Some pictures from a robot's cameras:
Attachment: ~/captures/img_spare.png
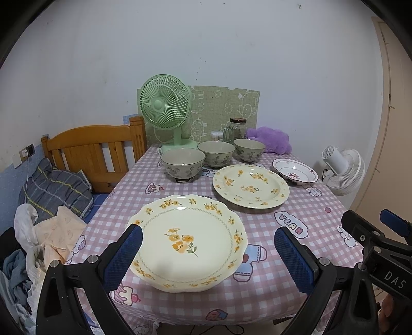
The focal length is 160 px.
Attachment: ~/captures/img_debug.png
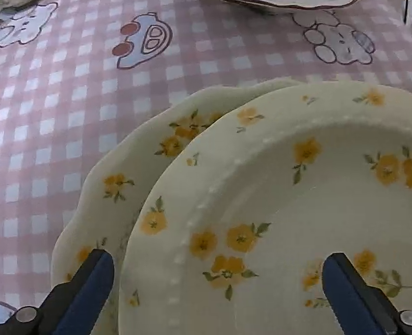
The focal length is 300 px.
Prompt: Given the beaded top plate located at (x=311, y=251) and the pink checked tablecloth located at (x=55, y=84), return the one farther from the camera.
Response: The pink checked tablecloth

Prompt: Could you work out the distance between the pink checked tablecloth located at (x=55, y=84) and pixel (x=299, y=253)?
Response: 210 millimetres

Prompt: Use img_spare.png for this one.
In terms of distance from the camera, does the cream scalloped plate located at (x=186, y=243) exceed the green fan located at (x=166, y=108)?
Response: Nope

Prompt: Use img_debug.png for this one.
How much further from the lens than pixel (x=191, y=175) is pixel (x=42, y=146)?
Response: 59 millimetres

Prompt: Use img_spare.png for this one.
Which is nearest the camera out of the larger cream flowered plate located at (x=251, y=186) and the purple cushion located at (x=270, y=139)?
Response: The larger cream flowered plate

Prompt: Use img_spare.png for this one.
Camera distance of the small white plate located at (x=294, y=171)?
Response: 531 millimetres

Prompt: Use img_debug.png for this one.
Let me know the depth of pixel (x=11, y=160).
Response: 185 millimetres

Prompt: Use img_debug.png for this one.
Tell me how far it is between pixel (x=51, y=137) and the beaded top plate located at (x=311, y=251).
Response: 178 millimetres

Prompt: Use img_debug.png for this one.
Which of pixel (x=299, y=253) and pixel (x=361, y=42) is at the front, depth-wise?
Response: Pixel (x=299, y=253)

